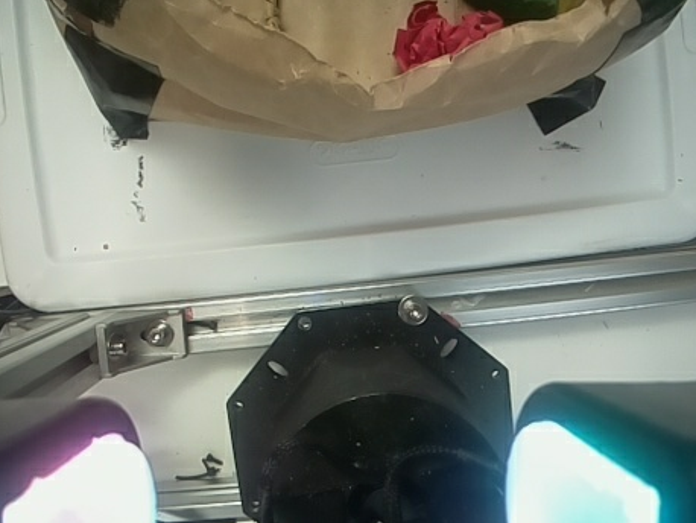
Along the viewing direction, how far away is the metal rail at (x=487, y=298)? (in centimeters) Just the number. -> 27.4
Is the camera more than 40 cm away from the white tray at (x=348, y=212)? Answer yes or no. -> No.
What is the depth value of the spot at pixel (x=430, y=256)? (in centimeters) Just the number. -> 27.0
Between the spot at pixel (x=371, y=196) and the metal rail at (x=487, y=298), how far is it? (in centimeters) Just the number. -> 8.2
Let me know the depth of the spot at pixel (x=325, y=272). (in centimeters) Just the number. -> 27.3
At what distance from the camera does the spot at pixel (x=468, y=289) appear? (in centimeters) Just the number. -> 27.3
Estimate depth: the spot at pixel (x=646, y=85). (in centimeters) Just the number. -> 26.5
